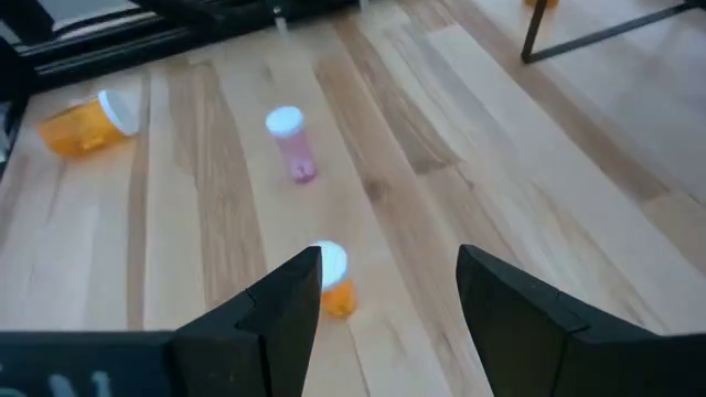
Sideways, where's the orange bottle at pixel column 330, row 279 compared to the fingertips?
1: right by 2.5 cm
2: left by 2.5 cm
2
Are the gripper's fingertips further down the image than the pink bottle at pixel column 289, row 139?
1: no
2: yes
2
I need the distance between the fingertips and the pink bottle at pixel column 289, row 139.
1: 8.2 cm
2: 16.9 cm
2
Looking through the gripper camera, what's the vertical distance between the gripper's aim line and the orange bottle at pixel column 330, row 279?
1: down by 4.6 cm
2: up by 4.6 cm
1
